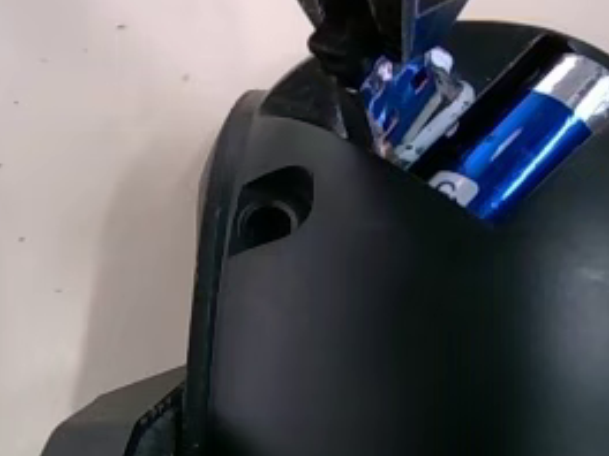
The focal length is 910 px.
The picture puts pixel (234, 141) at a depth of 9.7 centimetres.
Pixel (86, 97) appears at a camera distance of 12.5 centimetres.
Pixel (402, 362) has a depth from the camera of 7.8 centimetres.
From where the picture was taken, pixel (515, 240) is about 8.5 centimetres away.
Seen from the camera, pixel (328, 337) lies at a depth of 8.0 centimetres.
The distance from pixel (328, 337) to pixel (86, 97) is 6.0 centimetres.
The camera sees pixel (550, 367) at a depth of 7.7 centimetres.
